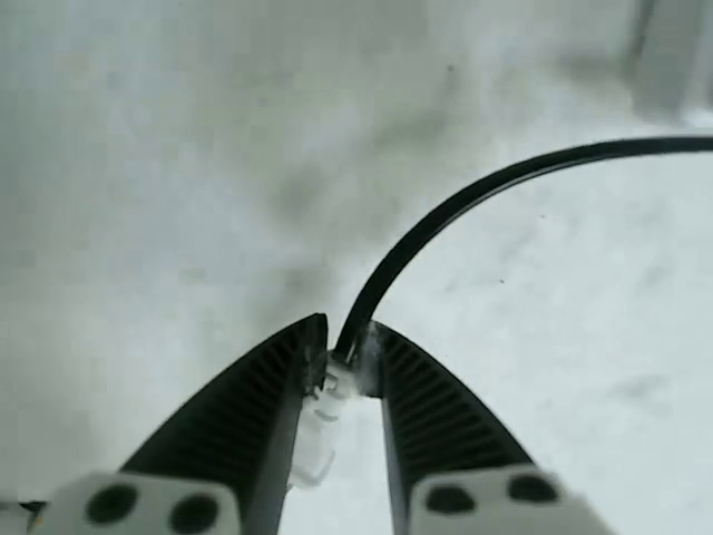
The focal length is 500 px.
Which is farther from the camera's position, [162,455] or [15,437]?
[15,437]

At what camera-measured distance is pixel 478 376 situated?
15.4 cm

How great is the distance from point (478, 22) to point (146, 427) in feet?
0.503

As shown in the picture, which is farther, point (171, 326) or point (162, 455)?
point (171, 326)

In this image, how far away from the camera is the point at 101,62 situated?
0.386ft

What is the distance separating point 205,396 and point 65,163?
7.4 cm

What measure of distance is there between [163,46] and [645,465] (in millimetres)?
191

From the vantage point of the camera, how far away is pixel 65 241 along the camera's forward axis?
0.137 meters

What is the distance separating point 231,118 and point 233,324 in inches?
2.33

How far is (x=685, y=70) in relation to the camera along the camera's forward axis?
0.110 metres

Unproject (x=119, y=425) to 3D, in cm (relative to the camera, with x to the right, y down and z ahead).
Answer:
(-8.1, 5.1, 16.4)

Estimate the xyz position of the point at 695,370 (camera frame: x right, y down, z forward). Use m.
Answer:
(0.100, 0.031, 0.153)

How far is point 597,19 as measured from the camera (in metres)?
0.113

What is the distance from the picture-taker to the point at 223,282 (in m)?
0.142

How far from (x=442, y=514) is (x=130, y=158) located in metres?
0.109

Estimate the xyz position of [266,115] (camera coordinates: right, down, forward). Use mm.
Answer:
(-24, -37, 122)

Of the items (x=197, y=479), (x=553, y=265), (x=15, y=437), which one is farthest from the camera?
(x=15, y=437)

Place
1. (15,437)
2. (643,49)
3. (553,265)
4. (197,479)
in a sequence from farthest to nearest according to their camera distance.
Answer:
(15,437), (553,265), (643,49), (197,479)

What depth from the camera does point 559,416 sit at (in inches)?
6.32

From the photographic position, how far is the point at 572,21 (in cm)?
11.3

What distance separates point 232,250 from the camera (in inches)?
5.41

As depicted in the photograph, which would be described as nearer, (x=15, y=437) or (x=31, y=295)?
(x=31, y=295)

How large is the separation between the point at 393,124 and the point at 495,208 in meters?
0.035
